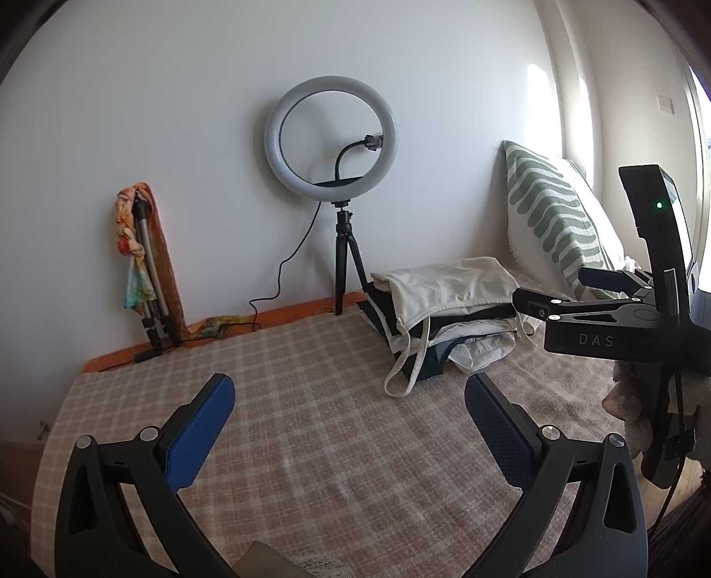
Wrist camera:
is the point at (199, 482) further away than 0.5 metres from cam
no

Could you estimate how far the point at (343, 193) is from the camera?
49.3 centimetres

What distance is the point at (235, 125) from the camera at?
42.4 centimetres

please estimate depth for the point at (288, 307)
60.8 centimetres

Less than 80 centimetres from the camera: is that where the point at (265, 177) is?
yes

